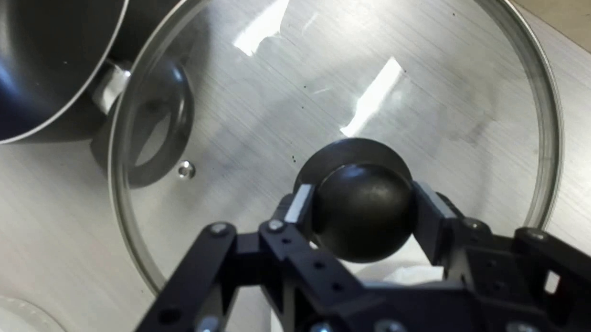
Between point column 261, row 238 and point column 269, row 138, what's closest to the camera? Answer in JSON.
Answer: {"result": "point column 261, row 238"}
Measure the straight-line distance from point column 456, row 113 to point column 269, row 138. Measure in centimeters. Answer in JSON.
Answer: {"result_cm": 14.9}
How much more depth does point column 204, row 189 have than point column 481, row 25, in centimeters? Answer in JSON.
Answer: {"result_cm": 6.3}
